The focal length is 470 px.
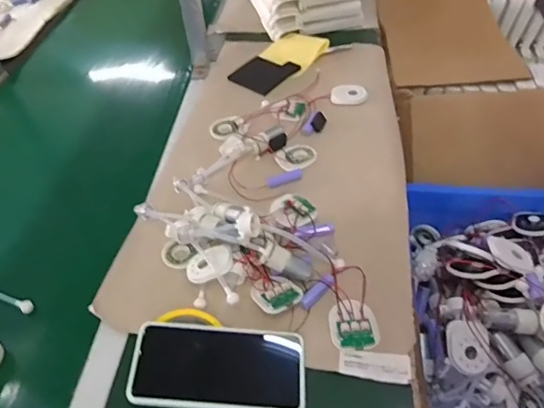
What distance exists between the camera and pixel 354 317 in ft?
1.678

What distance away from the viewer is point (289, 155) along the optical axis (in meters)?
0.690

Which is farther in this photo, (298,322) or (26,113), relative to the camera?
(26,113)

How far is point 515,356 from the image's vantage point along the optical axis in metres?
0.548

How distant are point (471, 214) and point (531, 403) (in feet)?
0.890

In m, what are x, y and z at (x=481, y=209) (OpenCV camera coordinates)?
(0.310, 0.008, 0.720)

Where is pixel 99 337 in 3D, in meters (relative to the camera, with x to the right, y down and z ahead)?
(-0.192, 0.148, 0.514)

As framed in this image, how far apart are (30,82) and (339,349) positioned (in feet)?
2.925

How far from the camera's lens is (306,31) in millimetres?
923

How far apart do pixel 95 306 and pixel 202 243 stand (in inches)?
5.55

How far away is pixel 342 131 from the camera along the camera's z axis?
72.3 centimetres

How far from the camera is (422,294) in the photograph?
630mm

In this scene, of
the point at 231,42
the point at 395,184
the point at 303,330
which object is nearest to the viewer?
the point at 303,330

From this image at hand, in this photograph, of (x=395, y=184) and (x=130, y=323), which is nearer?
(x=130, y=323)

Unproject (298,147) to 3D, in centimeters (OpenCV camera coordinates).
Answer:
(3.9, -8.3, 69.6)

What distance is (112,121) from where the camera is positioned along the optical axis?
116.4 cm

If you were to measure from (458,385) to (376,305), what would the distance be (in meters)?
0.169

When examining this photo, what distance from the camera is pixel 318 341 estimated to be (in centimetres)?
50.3

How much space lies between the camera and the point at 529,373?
0.536 m

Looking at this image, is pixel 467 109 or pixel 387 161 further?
pixel 467 109

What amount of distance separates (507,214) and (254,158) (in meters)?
0.374

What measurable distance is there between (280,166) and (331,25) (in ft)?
1.309

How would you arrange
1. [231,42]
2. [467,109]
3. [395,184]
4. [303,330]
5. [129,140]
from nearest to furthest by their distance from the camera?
1. [303,330]
2. [395,184]
3. [467,109]
4. [231,42]
5. [129,140]
